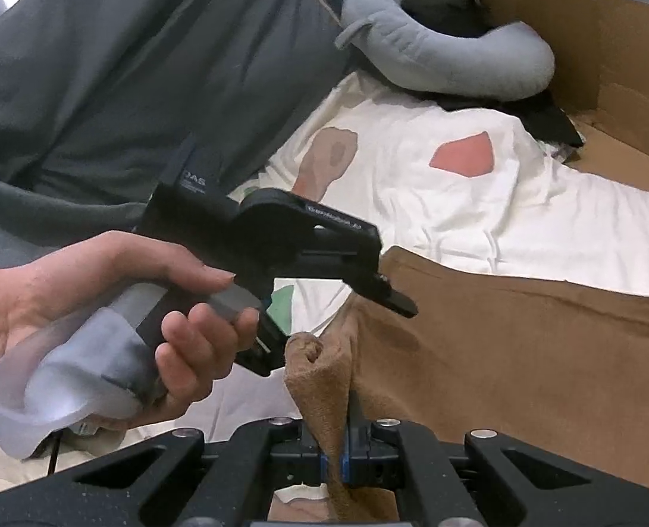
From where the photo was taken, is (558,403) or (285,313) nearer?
(558,403)

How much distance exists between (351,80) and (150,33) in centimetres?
26.1

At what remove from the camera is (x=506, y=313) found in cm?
33.1

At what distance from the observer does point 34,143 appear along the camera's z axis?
1.349 ft

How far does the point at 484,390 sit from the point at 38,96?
1.761 ft

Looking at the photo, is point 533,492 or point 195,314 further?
point 195,314

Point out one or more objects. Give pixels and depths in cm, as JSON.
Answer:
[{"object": "dark grey blanket", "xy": [131, 42], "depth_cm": 42.7}, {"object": "grey neck pillow", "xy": [447, 54], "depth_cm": 46.7}, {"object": "brown garment", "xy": [577, 369], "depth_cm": 28.1}, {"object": "white patterned bedsheet", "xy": [548, 215], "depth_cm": 39.4}]

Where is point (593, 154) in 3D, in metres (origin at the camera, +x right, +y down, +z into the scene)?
(0.366, -0.156, 0.508)

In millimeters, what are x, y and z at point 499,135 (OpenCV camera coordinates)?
(184, -138, 428)

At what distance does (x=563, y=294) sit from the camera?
1.076 ft

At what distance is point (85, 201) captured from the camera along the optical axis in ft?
1.47

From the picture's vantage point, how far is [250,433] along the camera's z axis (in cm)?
8.8

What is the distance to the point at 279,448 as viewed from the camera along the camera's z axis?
0.297 ft

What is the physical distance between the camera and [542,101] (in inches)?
20.12

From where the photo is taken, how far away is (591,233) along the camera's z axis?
367 millimetres

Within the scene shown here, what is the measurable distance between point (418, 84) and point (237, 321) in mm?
400

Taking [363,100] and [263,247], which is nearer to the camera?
[263,247]

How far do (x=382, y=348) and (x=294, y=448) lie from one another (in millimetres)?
239
